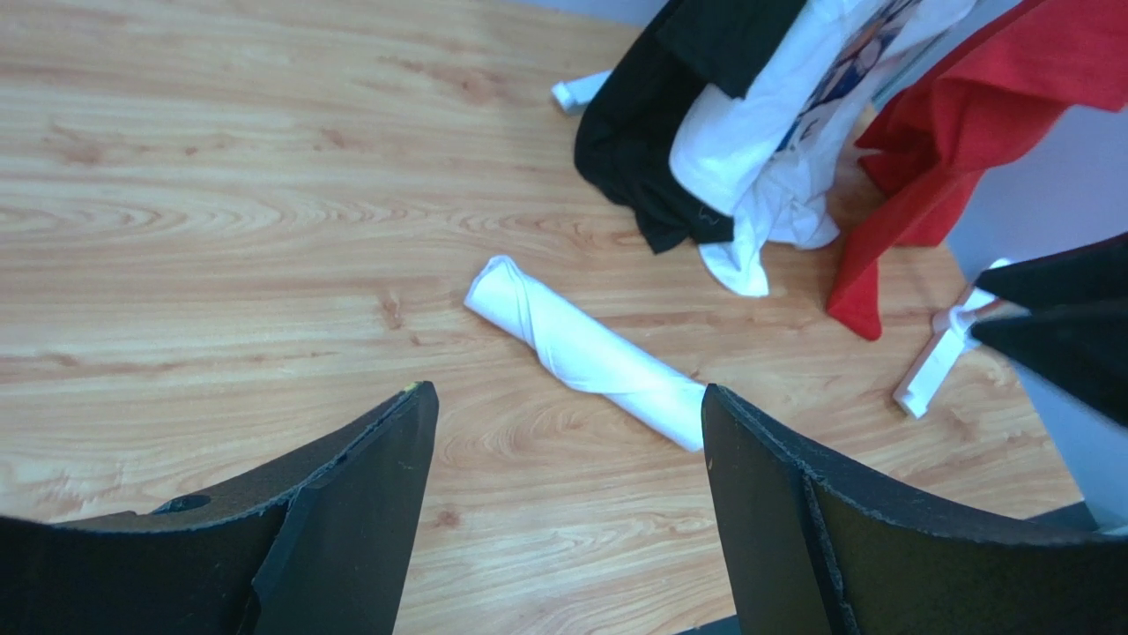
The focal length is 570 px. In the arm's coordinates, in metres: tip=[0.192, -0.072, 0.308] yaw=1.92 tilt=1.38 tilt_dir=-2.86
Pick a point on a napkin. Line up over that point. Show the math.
Napkin: at (582, 350)
Where the gripper would land: (419, 542)
Error right in the picture ≈ 0.107 m
Error up in the picture ≈ 0.151 m
Picture right, in the arm's axes = (cos(yaw), sin(yaw)) = (cos(1.92), sin(1.92)) = (-0.342, 0.940)
Picture up, in the arm's axes = (-sin(yaw), cos(yaw)) = (-0.940, -0.342)
Move = error right * picture right + error up * picture up = 0.107 * (-0.342, 0.940) + 0.151 * (-0.940, -0.342) = (-0.179, 0.049) m
New position = tip + move = (0.192, -0.072) + (-0.179, 0.049) = (0.013, -0.023) m
Length of the move = sqrt((-0.179)^2 + 0.049^2) = 0.186 m
Already lined up (within 0.02 m)? 0.186 >= 0.02, so no
